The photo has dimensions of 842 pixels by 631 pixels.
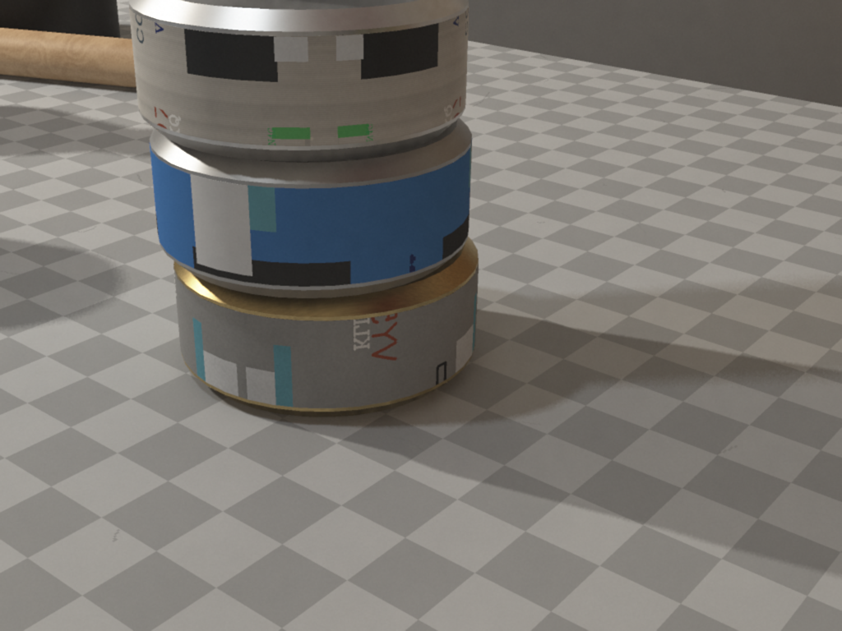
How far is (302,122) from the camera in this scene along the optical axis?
0.839 feet

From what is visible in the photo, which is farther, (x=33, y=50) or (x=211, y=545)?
(x=33, y=50)

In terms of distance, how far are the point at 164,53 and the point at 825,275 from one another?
0.786 feet

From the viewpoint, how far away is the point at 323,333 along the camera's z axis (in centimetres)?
28.0

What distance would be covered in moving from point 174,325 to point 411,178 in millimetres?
109

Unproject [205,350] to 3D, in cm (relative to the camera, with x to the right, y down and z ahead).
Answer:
(-5.7, 0.9, 29.6)

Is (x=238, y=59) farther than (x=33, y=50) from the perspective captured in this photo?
No

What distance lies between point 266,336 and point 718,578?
0.122 metres

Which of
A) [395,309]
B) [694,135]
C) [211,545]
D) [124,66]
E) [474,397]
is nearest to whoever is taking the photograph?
[211,545]

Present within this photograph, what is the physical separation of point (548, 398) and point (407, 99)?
0.305 feet

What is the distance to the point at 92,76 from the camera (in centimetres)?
59.6

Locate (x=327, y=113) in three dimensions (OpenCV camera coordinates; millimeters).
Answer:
(-21, -46, 256)

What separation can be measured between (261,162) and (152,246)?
148 millimetres

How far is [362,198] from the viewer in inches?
10.47

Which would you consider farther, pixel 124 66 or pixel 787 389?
pixel 124 66

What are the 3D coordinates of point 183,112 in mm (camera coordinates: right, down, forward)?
(-55, -47, 263)

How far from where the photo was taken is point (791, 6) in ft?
10.028

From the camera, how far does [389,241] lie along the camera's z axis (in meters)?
0.274

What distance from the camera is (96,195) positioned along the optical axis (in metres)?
0.449

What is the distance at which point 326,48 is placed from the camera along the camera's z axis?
0.819 ft

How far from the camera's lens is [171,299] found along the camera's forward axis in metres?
0.360

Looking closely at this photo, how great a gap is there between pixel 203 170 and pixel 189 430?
0.068 metres

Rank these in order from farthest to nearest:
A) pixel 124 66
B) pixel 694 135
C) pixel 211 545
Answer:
pixel 124 66 > pixel 694 135 > pixel 211 545
